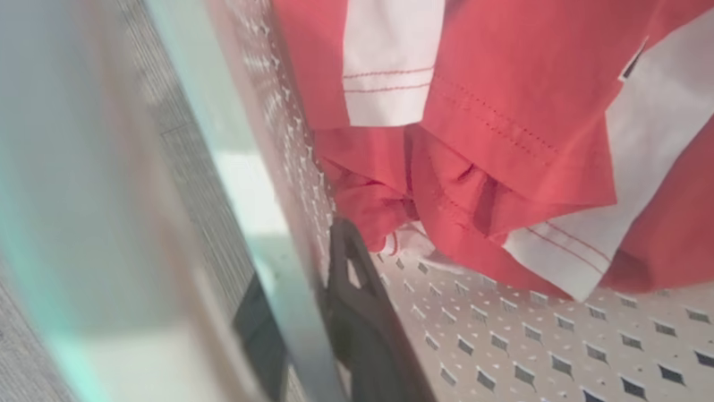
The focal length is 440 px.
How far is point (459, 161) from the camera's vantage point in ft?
0.435

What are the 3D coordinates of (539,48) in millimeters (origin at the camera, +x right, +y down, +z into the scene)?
(48, -40, 117)

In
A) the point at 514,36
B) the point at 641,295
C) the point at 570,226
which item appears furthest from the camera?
the point at 641,295

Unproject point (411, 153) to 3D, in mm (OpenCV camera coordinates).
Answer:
(17, -15, 142)

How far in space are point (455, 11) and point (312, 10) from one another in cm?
4.0

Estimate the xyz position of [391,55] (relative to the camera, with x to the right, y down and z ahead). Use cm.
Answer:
(0.9, -4.1, 12.2)

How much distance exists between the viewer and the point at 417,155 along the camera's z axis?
137 millimetres

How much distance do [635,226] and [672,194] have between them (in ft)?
0.047

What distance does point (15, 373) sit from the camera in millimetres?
295

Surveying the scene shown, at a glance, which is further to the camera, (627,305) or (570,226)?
(627,305)

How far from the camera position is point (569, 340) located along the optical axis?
155mm

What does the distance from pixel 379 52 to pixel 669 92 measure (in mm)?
83

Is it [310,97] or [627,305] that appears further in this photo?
[627,305]

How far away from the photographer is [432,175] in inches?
5.38

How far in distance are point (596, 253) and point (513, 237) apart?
0.026 m

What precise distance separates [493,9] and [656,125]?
6.1 cm

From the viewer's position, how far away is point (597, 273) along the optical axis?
143 millimetres

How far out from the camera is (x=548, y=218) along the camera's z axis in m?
0.138

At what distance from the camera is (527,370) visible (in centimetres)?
15.2

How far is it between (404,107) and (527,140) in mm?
35

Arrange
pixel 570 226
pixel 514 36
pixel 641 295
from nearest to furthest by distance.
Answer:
pixel 514 36 < pixel 570 226 < pixel 641 295

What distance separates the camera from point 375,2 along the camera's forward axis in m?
0.117
